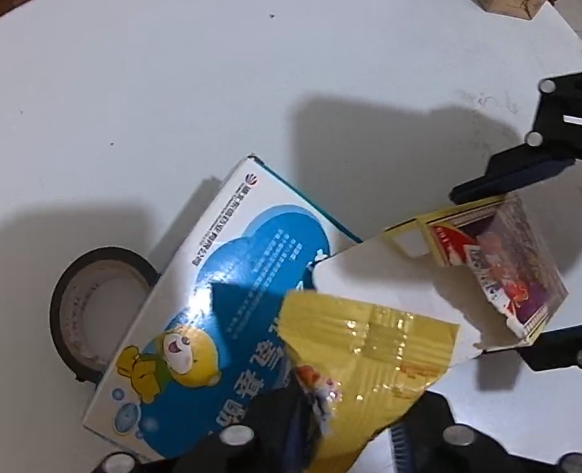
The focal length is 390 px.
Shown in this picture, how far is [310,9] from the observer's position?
0.744 feet

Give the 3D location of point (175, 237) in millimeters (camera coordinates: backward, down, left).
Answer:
(-170, 0, 52)

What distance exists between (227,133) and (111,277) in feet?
0.288

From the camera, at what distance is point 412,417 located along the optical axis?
8.2 centimetres

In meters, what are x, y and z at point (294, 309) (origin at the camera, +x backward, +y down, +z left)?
(-0.092, 0.017, -0.001)

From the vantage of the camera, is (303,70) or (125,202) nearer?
(125,202)

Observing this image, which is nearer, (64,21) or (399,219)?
(399,219)

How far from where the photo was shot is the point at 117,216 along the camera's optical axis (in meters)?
0.171

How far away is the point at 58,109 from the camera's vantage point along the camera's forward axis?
0.616 feet

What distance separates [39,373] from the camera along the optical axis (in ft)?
0.470

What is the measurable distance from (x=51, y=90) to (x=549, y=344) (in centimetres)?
28.6

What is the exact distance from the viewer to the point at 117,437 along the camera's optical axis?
0.357 ft

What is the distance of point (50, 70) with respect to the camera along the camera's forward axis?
197 mm

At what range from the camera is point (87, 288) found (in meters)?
0.152

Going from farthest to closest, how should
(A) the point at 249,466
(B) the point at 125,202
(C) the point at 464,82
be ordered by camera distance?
(C) the point at 464,82
(B) the point at 125,202
(A) the point at 249,466

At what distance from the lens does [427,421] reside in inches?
3.15

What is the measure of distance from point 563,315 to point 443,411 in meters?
0.142

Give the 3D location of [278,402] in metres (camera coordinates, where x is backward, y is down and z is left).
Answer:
(-0.090, 0.040, 0.004)

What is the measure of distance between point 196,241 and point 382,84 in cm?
14.6

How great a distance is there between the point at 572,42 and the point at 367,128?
0.256 m

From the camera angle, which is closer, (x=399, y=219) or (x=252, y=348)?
(x=252, y=348)

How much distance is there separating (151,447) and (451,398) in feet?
0.420

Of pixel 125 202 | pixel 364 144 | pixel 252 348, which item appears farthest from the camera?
pixel 364 144
